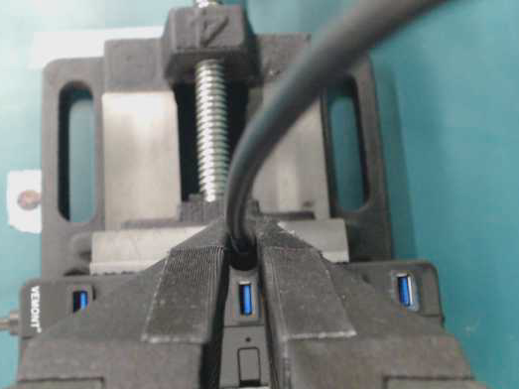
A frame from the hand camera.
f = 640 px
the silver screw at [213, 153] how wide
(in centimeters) 1.2 cm
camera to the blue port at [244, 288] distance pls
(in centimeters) 24.9 cm
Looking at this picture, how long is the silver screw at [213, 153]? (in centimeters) 6.3 cm
